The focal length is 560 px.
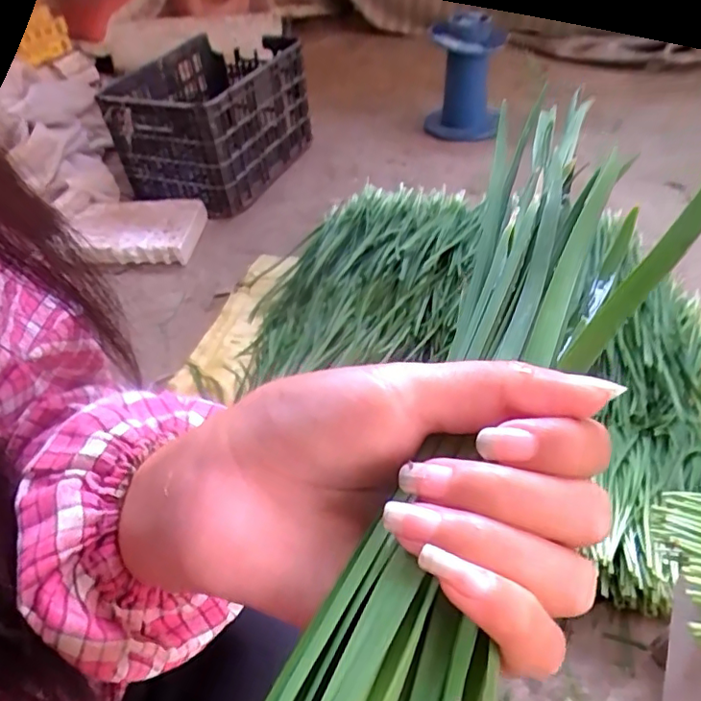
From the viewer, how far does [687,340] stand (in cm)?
102.5

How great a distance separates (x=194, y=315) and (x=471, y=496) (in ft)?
3.810

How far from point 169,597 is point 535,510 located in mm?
127

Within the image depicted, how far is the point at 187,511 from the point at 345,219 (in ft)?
3.750

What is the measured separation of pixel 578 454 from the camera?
123 millimetres

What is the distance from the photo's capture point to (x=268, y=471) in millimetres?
136

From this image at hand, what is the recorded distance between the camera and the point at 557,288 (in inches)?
6.76

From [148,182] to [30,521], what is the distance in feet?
5.153

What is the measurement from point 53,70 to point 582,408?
2.193 m

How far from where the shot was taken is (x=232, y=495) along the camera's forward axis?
0.442 ft

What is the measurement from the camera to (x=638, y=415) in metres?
0.831

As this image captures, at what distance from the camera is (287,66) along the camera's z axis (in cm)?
153.2

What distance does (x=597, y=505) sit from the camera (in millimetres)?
122

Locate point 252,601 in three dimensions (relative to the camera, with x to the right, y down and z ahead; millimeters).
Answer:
(-23, 59, 133)

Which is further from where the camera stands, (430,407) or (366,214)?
(366,214)

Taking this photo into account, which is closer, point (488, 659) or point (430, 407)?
point (488, 659)

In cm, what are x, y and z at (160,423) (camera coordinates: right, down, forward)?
(-6.8, 2.6, 20.1)

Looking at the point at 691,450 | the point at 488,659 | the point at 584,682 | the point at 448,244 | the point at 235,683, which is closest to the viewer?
the point at 488,659

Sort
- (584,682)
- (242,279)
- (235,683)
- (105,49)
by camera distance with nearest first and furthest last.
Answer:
(235,683) → (584,682) → (242,279) → (105,49)

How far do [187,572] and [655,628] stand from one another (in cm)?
71.5

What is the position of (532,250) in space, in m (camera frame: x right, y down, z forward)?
(0.056, -0.031, 0.172)

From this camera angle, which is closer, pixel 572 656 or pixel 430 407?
pixel 430 407

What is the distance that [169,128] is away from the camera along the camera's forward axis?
52.33 inches
